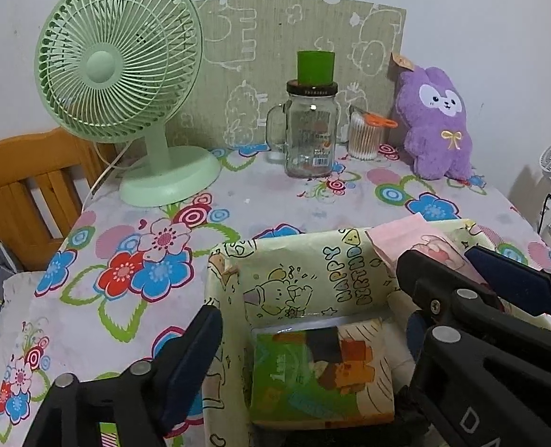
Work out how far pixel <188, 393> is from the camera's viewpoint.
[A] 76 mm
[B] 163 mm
A
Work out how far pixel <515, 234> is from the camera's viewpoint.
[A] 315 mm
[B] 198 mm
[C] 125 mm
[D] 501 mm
A
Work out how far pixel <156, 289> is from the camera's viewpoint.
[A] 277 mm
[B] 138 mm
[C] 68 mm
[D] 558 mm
A
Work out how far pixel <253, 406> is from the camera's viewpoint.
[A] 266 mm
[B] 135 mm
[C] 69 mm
B
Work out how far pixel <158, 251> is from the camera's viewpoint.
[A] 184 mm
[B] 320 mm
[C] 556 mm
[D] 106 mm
B
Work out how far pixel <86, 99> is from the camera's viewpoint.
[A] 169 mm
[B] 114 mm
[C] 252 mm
C
